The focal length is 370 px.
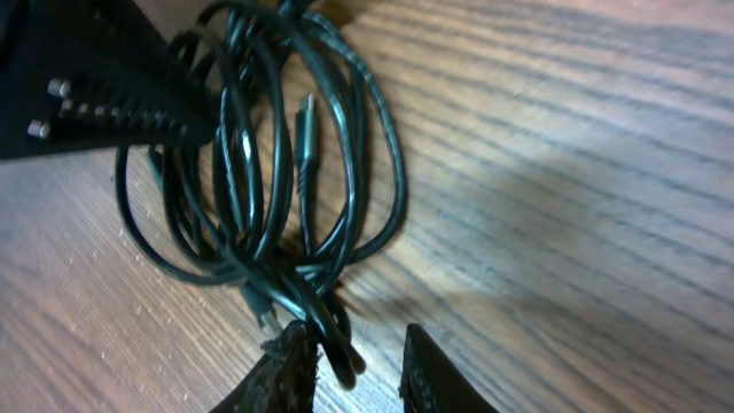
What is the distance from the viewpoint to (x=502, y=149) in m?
0.13

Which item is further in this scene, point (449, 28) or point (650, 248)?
point (449, 28)

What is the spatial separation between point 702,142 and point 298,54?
14.9 cm

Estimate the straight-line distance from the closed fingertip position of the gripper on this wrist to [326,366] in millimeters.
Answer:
70

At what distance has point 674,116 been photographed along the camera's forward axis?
11.0 cm

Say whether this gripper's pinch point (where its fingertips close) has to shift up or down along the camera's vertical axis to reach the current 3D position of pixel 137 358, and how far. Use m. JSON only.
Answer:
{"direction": "down", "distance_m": 0.050}

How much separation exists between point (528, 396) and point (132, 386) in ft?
0.67

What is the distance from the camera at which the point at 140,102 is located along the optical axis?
14.2 centimetres

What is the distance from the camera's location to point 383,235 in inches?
5.61

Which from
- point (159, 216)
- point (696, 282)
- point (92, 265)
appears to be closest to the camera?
point (696, 282)

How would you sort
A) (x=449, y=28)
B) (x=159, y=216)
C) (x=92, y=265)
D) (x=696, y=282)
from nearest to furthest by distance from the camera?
(x=696, y=282) < (x=449, y=28) < (x=159, y=216) < (x=92, y=265)

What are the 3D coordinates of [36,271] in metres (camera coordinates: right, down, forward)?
(-0.221, 0.045, 0.249)

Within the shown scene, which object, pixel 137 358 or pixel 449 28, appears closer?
pixel 449 28

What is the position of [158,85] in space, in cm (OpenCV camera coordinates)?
(-7.7, -4.5, 13.9)

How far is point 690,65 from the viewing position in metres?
0.11

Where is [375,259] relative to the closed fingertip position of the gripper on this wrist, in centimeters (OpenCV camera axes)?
(0.5, -1.3, 5.2)

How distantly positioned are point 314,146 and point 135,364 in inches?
6.33

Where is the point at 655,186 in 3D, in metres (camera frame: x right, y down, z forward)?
(0.088, -0.006, 0.111)

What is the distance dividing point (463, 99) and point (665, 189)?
0.07 metres

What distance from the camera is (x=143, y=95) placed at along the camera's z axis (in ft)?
0.46

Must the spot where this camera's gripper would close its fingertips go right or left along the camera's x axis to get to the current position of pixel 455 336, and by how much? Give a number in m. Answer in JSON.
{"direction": "right", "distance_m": 0.033}

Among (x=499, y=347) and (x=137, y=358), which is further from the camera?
(x=137, y=358)

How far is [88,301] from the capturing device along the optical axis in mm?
224

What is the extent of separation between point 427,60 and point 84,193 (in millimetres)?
223

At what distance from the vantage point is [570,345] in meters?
0.12

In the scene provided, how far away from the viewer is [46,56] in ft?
0.36
